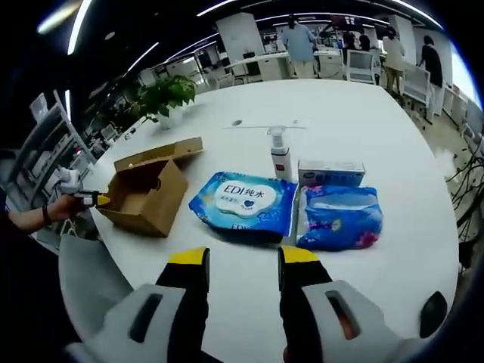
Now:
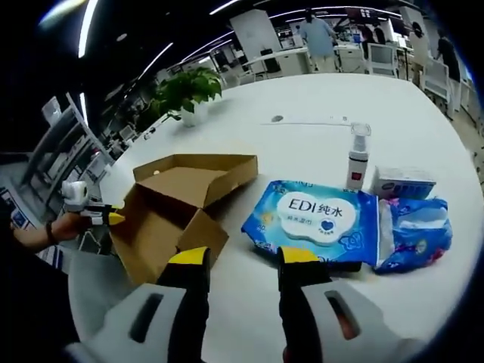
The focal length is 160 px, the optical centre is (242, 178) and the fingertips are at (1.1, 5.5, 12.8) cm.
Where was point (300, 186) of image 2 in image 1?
[236, 176]
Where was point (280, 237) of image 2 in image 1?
[215, 212]
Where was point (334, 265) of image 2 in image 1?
[253, 233]
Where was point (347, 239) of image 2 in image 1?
[264, 214]
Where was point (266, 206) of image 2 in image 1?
[209, 190]
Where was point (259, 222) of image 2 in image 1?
[202, 201]
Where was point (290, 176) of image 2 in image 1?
[231, 169]
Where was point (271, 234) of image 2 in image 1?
[209, 210]
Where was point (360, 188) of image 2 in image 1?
[285, 178]
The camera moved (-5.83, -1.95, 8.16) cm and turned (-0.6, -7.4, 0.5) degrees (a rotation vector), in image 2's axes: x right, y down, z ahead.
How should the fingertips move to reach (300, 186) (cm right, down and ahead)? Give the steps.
Match in image 1: (236, 176)
Lens distortion: too large to triangulate
Estimated depth: about 22.8 cm
Right of the camera: about 8.7 cm
Down from the camera: about 1.1 cm
Offset = (right, down, depth) - fingertips = (8.7, 1.1, 22.8) - (1.1, 5.5, 12.8) = (7.6, -4.4, 10.0) cm
Would closing now pinch that exact spot? no
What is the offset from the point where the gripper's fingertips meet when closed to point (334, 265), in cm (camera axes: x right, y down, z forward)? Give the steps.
Match in image 1: (253, 233)
Lens distortion: too large to triangulate
Estimated depth: about 15.4 cm
Right of the camera: about 11.5 cm
Down from the camera: about 10.8 cm
Offset = (right, down, depth) - fingertips = (11.5, 10.8, 15.4) - (1.1, 5.5, 12.8) = (10.4, 5.3, 2.6) cm
Would closing now pinch that exact spot? no
